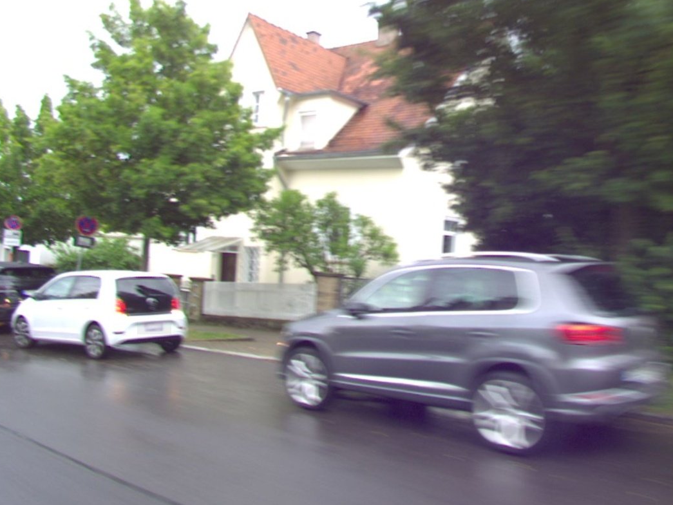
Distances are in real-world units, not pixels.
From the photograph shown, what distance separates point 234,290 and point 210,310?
1190 mm

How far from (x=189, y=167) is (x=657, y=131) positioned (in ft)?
34.4

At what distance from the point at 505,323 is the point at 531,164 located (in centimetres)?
318

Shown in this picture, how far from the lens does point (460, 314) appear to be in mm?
5650

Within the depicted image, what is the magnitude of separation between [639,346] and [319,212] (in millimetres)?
13132

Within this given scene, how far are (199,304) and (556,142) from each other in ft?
50.4

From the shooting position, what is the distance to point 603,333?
479 cm

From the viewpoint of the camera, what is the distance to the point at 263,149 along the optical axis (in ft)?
55.0

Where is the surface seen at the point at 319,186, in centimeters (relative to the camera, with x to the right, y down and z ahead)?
(-50, -208, 2103)

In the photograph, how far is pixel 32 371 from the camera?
41.3 feet

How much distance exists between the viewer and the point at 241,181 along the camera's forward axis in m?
16.3

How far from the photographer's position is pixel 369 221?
17.8 m

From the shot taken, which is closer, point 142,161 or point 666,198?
point 666,198

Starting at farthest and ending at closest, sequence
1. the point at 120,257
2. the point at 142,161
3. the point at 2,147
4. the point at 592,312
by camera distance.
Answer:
the point at 120,257 > the point at 2,147 > the point at 142,161 > the point at 592,312

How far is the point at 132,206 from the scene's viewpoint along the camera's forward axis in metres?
15.3

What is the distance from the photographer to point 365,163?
1919 cm

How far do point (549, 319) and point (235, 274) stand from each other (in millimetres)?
18593

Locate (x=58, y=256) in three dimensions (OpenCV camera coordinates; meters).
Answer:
(-10.85, 0.14, 27.18)

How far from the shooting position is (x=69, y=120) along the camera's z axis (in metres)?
14.9

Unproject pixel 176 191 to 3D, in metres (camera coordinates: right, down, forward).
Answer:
(-3.65, -1.38, 15.56)

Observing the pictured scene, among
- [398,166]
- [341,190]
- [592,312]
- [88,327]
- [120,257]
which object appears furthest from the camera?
[120,257]

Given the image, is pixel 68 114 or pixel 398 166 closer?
pixel 68 114

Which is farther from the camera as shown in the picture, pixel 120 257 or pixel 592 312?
pixel 120 257
